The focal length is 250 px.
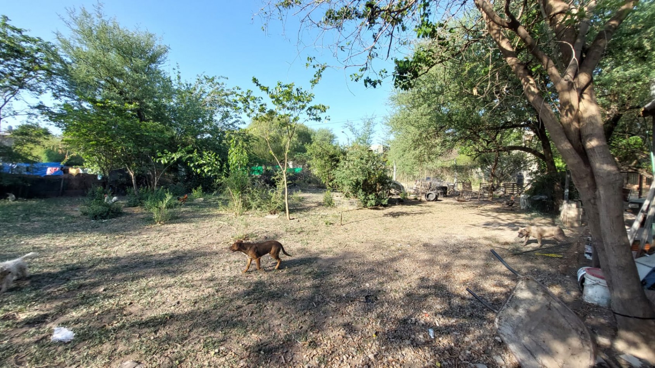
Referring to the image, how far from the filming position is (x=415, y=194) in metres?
15.3

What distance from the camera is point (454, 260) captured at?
178 inches

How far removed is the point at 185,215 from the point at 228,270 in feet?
19.2

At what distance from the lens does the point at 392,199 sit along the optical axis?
1227 cm

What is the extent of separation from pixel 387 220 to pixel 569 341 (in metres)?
6.22

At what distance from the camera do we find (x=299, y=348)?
7.36ft

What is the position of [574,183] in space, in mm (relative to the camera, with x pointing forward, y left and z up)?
(2461, -2430, 10)

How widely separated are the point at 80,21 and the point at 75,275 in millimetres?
16382

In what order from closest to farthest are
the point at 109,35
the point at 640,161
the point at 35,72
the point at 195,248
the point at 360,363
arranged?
the point at 360,363, the point at 195,248, the point at 640,161, the point at 35,72, the point at 109,35

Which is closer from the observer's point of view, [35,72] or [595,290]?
[595,290]

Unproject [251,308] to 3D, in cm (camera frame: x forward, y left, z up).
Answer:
(290, 88, -144)

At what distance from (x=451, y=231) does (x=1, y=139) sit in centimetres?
1989

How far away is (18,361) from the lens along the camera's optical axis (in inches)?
79.2

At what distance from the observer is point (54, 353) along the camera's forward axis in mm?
2115

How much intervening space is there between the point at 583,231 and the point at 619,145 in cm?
371

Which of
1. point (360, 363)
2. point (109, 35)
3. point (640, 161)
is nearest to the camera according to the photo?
point (360, 363)

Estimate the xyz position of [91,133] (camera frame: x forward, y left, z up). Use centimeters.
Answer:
(873, 823, 176)

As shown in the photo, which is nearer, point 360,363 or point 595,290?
point 360,363

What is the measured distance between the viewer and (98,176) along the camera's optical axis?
552 inches

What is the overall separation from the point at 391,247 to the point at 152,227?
6.43 meters

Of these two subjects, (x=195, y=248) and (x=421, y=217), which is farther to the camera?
(x=421, y=217)

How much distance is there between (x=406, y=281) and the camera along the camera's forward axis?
12.0 feet

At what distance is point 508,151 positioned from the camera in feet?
34.9
